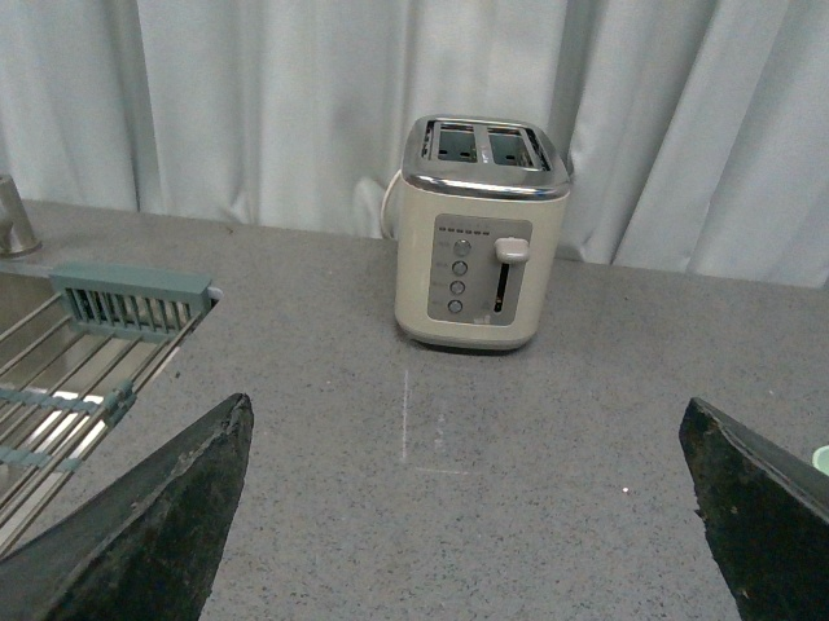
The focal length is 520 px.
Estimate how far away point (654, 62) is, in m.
0.584
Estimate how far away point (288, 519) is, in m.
0.362
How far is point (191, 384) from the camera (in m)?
0.473
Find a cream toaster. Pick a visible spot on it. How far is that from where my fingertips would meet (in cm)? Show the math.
Where the fingertips would meet: pixel (459, 427), depth ≈ 10.2 cm
Cream toaster: pixel (485, 180), depth ≈ 43.6 cm
Forward = object depth - fingertip depth = 43.6 - 10.2 = 33.4 cm
Right of the fingertips ≈ 5.1 cm
Down from the fingertips ≈ -13.8 cm
Total distance = sqrt(forward^2 + right^2 + down^2) = sqrt(33.4^2 + 5.1^2 + (-13.8)^2) = 36.5 cm
